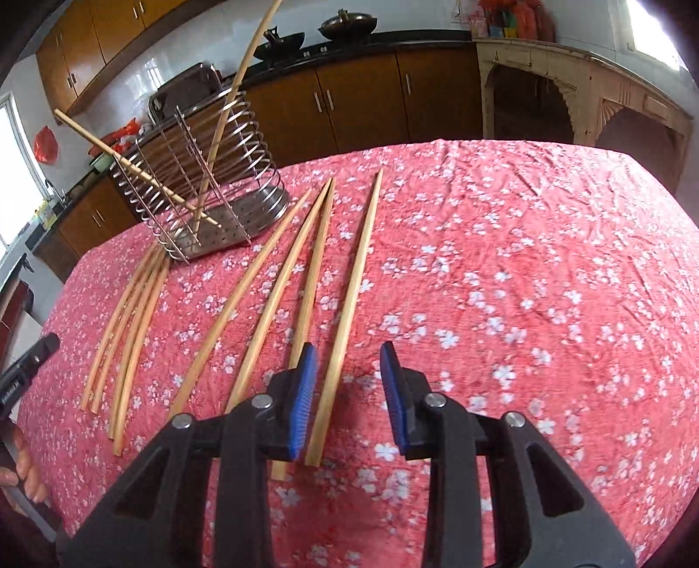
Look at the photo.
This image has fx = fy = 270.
Comparing point (354, 329) and point (351, 137), the more distant object is point (351, 137).
Point (539, 223) is at a depth of 0.176 metres.
The depth at point (126, 201) is 1.344 metres.
